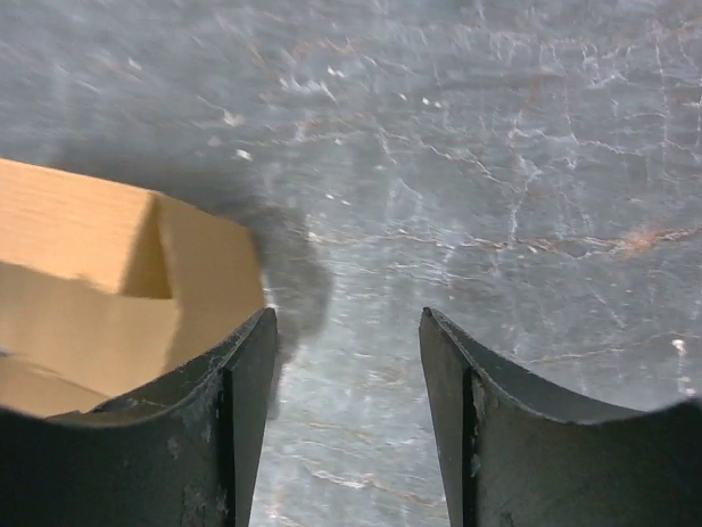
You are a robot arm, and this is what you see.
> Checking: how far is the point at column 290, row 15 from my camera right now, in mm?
~272 millimeters
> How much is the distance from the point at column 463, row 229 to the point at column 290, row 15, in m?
~0.168 meters
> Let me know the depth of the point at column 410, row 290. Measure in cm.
~25.8 centimeters
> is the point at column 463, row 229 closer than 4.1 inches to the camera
no
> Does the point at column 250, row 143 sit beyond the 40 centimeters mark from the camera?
no
